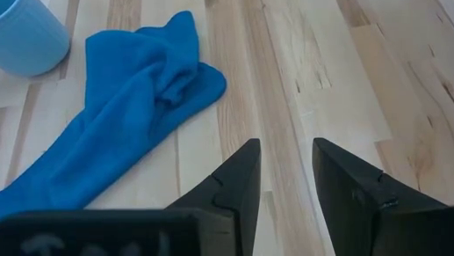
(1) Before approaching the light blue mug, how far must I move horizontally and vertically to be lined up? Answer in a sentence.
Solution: Shift 0.26 m to the left and 0.01 m up.
